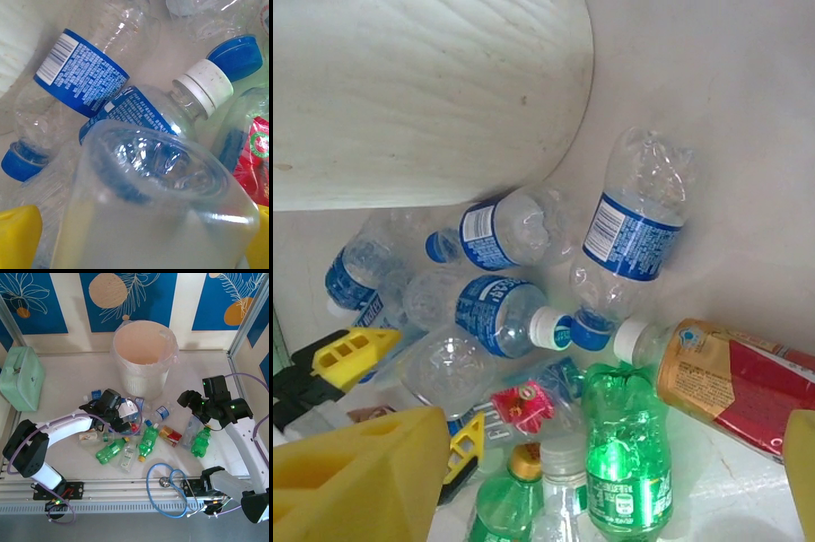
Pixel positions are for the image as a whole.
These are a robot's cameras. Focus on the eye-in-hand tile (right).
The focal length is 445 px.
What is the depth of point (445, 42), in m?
0.22
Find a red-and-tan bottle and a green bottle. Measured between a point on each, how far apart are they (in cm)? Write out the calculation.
Red-and-tan bottle: pixel (737, 378), depth ≈ 24.4 cm
Green bottle: pixel (624, 474), depth ≈ 29.2 cm
Offset in the image plane ≈ 9.7 cm
Depth offset = 29.2 - 24.4 = 4.8 cm
Total distance = √(offset in the image plane² + depth offset²) = √(9.7² + 4.8²) = 10.8 cm
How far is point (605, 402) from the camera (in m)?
0.30
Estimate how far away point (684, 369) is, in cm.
25.9
